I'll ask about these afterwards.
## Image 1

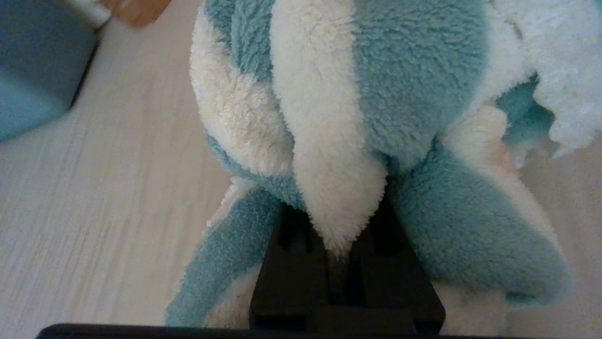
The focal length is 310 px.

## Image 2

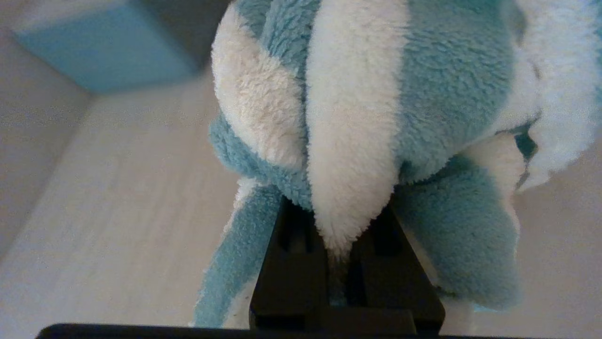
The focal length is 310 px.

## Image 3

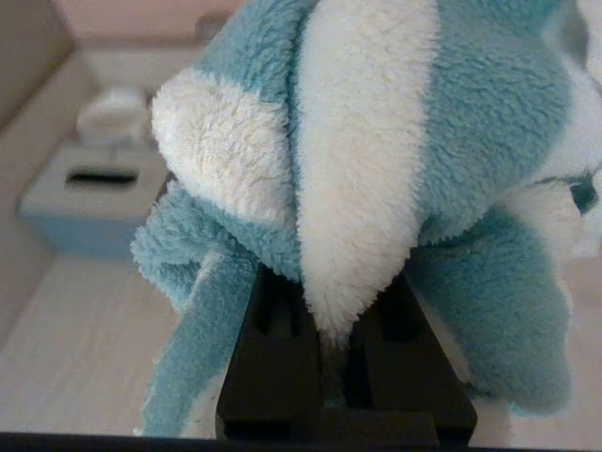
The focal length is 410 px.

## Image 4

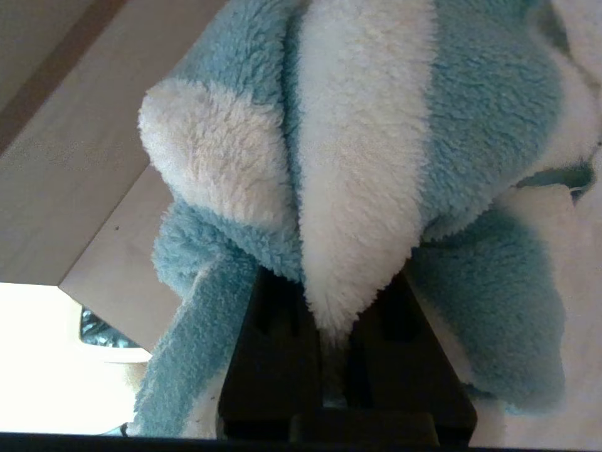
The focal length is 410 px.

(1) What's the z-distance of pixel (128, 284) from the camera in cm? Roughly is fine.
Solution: 36
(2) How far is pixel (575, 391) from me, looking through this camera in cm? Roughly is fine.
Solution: 41
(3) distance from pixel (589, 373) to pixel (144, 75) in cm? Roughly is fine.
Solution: 50
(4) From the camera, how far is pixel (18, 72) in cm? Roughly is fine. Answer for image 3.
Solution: 44
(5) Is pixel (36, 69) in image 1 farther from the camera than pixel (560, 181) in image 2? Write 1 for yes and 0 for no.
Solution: 1
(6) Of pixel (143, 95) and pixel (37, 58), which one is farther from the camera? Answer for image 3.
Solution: pixel (143, 95)
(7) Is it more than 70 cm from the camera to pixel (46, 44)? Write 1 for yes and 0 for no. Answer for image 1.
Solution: 0
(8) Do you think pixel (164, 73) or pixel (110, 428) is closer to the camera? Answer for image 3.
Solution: pixel (110, 428)
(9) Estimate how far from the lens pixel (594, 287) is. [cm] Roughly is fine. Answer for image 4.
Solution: 43
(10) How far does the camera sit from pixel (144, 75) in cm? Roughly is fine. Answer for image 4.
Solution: 30
